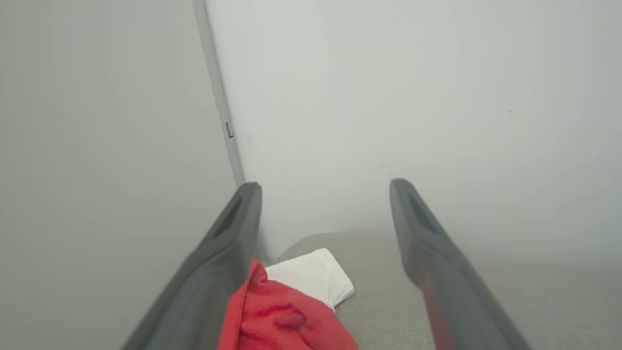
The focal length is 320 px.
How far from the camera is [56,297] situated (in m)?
0.466

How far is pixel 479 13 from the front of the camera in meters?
0.448

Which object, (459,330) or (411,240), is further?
(411,240)

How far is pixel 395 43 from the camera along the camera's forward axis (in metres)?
0.523

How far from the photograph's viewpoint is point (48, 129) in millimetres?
447

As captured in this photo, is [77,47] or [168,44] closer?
[77,47]

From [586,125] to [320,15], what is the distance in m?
0.466

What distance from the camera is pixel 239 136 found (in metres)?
0.775

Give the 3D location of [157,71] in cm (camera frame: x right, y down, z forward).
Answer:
(-26.9, -18.3, 58.4)

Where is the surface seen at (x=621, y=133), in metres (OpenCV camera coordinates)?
(0.453, -0.061, 0.418)

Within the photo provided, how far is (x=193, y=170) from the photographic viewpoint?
674mm

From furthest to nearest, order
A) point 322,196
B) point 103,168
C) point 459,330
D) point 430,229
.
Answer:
point 322,196
point 103,168
point 430,229
point 459,330

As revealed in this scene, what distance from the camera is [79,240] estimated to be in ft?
1.610

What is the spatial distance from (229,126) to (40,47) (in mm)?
370

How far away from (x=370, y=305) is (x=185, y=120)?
19.33 inches

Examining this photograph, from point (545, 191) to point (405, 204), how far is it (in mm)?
550

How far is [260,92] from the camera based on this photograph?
696 millimetres

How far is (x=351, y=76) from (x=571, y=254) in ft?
1.664

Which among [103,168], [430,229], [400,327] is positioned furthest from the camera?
[103,168]

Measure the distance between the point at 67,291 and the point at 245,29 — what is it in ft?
1.748

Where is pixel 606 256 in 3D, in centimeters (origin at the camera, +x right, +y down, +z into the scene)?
(50.4, 14.1, 49.4)

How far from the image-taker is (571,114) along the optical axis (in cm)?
44.0

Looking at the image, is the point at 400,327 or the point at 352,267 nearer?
the point at 400,327
